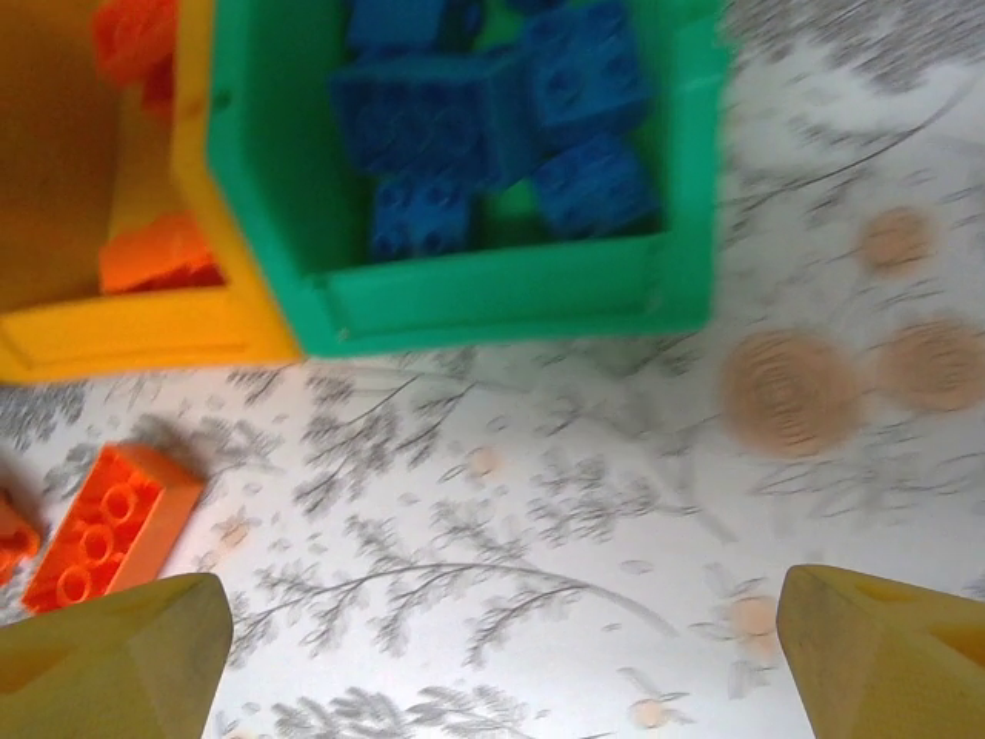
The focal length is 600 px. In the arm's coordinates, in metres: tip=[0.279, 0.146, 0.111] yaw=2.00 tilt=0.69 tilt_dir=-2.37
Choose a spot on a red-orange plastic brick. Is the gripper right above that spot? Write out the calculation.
Red-orange plastic brick: pixel (134, 501)
Going straight down, the gripper lands at: (586, 544)
Gap right in the picture ≈ -0.150 m
Gap up in the picture ≈ 0.015 m
Picture right, in the arm's axes = (cos(yaw), sin(yaw)) = (cos(2.00), sin(2.00)) = (-0.416, 0.909)
Picture up, in the arm's axes = (-sin(yaw), cos(yaw)) = (-0.909, -0.416)
Move = gap right × picture right + gap up × picture up = -0.150 × (-0.416, 0.909) + 0.015 × (-0.909, -0.416) = (0.049, -0.143) m
Goal = tip + move = (0.279, 0.146) + (0.049, -0.143) = (0.328, 0.003) m
Distance to move = √(0.049² + (-0.143)²) = 0.151 m
Lined up (within 0.02 m)? 0.151 ≥ 0.02, so no
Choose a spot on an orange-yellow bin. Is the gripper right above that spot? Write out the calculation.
Orange-yellow bin: pixel (86, 165)
Going straight down, the gripper lands at: (586, 544)
Gap right in the picture ≈ -0.190 m
Gap up in the picture ≈ 0.147 m
Picture right, in the arm's axes = (cos(yaw), sin(yaw)) = (cos(2.00), sin(2.00)) = (-0.416, 0.909)
Picture up, in the arm's axes = (-sin(yaw), cos(yaw)) = (-0.909, -0.416)
Move = gap right × picture right + gap up × picture up = -0.190 × (-0.416, 0.909) + 0.147 × (-0.909, -0.416) = (-0.055, -0.234) m
Goal = tip + move = (0.279, 0.146) + (-0.055, -0.234) = (0.224, -0.088) m
Distance to move = √((-0.055)² + (-0.234)²) = 0.240 m
Lined up (within 0.02 m)? 0.240 ≥ 0.02, so no
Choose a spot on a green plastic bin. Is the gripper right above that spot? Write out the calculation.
Green plastic bin: pixel (302, 203)
Going straight down, the gripper lands at: (586, 544)
Gap right in the picture ≈ -0.068 m
Gap up in the picture ≈ 0.096 m
Picture right, in the arm's axes = (cos(yaw), sin(yaw)) = (cos(2.00), sin(2.00)) = (-0.416, 0.909)
Picture up, in the arm's axes = (-sin(yaw), cos(yaw)) = (-0.909, -0.416)
Move = gap right × picture right + gap up × picture up = -0.068 × (-0.416, 0.909) + 0.096 × (-0.909, -0.416) = (-0.059, -0.102) m
Goal = tip + move = (0.279, 0.146) + (-0.059, -0.102) = (0.220, 0.044) m
Distance to move = √((-0.059)² + (-0.102)²) = 0.118 m
Lined up (within 0.02 m)? 0.118 ≥ 0.02, so no
